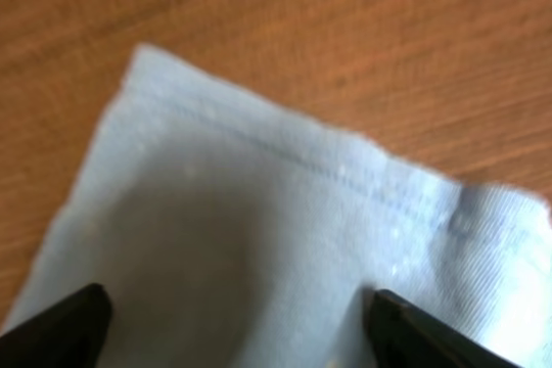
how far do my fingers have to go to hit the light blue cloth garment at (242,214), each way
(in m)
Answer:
right by 0.002 metres, up by 0.016 metres, forward by 0.022 metres
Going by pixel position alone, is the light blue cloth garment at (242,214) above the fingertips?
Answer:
yes
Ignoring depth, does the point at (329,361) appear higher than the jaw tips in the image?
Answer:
no
